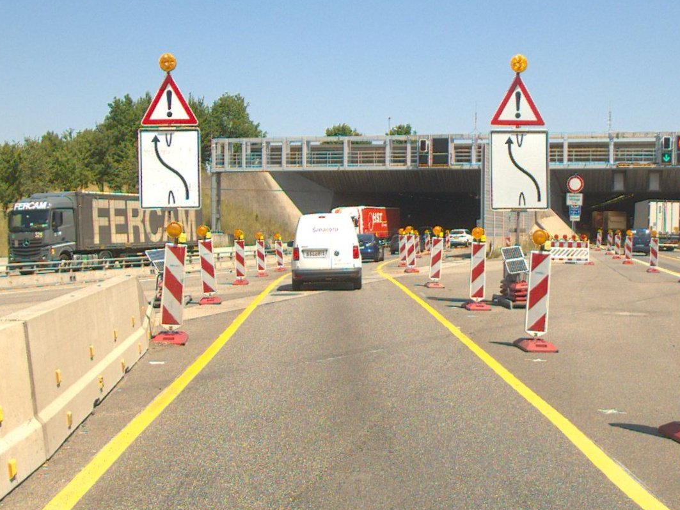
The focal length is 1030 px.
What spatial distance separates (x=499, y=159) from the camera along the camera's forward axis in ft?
70.3

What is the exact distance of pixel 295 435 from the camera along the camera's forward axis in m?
7.86

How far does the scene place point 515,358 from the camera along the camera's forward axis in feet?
43.2

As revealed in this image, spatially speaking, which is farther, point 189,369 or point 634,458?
point 189,369

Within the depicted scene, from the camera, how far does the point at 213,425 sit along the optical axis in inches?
331

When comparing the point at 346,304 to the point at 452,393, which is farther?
the point at 346,304

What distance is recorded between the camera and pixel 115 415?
28.5 ft

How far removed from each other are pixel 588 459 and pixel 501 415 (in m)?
1.68

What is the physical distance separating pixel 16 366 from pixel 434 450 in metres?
2.91

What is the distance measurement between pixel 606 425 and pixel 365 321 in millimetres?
9198

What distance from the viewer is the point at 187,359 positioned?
12.3 m

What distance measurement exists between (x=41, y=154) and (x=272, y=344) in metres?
68.7

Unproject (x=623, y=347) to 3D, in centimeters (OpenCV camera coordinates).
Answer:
(391, 122, 1419)

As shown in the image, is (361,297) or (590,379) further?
(361,297)

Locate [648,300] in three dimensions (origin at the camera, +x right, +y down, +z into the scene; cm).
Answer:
(701, 98, 2333)

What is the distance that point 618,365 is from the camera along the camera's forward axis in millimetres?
12291

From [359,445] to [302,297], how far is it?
15.6 m

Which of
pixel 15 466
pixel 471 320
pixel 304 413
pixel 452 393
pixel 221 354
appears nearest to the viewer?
pixel 15 466

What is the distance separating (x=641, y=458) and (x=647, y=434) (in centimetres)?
70

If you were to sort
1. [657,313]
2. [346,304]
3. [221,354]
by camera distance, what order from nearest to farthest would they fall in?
[221,354], [657,313], [346,304]

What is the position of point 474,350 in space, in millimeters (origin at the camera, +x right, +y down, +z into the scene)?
(1764, 1191, 13523)

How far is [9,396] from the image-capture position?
20.4 feet

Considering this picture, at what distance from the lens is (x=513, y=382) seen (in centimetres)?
1080
